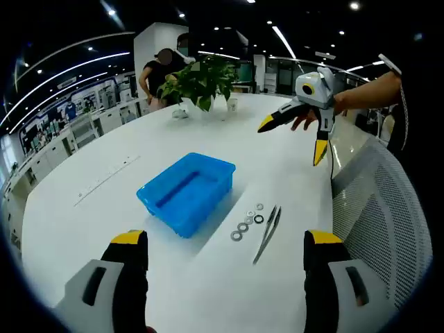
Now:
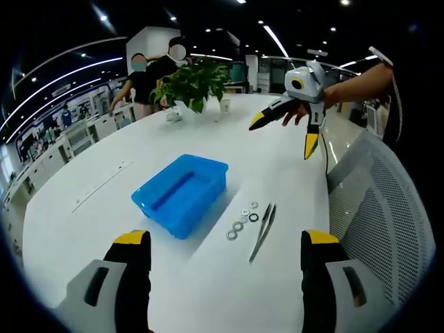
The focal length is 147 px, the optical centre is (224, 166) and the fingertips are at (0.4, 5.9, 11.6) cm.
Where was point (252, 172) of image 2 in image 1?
[259, 174]
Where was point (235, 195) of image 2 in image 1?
[241, 196]
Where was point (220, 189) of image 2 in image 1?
[226, 189]
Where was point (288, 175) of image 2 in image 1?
[294, 179]
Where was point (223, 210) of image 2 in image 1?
[228, 210]
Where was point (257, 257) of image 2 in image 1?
[261, 258]
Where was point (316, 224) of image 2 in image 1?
[320, 225]
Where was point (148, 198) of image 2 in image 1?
[153, 195]
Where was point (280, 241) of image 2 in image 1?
[285, 243]
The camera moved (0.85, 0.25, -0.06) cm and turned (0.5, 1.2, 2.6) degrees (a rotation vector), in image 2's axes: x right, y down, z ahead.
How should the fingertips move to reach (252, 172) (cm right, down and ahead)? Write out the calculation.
In image 1: (259, 174)
Lens distortion: small
Without the rotation = (259, 174) rotated by (-0.5, -1.2, -2.6) degrees = (256, 174)
Parallax in x = 256 - 252 = 4 px, too small to triangulate
Depth ≈ 35.3 cm
Right of the camera ≈ 6.9 cm
Down from the camera ≈ 1.4 cm
From the fingertips = (right, down, depth) - fingertips = (6.9, 1.4, 35.3) - (0.4, 5.9, 11.6) = (6.5, -4.5, 23.7) cm
Is that point where the fingertips would close? no
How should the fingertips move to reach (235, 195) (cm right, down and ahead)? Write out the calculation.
In image 1: (241, 196)
Lens distortion: small
Without the rotation = (241, 196) rotated by (-0.5, -1.2, -2.6) degrees = (239, 197)
Parallax in x = 239 - 235 = 4 px, too small to triangulate
Depth ≈ 29.3 cm
Right of the camera = (x - centre x) · depth / focal length = (235 - 224) · 29.3 / 147 = 2.2 cm
Down from the camera = (y - centre y) · depth / focal length = (195 - 166) · 29.3 / 147 = 5.8 cm
From the fingertips = (right, down, depth) - fingertips = (2.2, 5.8, 29.3) - (0.4, 5.9, 11.6) = (1.8, -0.1, 17.7) cm
Is that point where the fingertips would close? no
